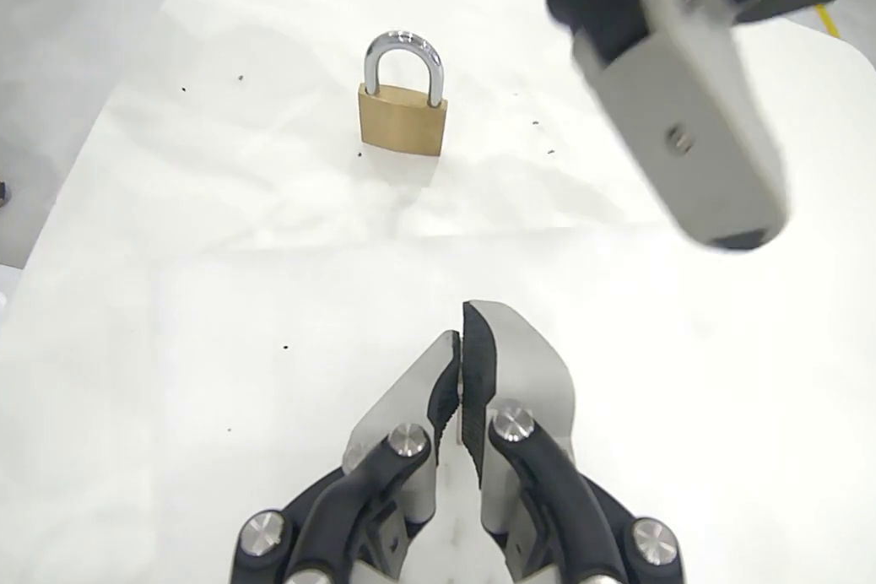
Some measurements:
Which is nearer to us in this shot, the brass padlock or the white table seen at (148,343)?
the white table
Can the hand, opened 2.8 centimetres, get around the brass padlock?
nope
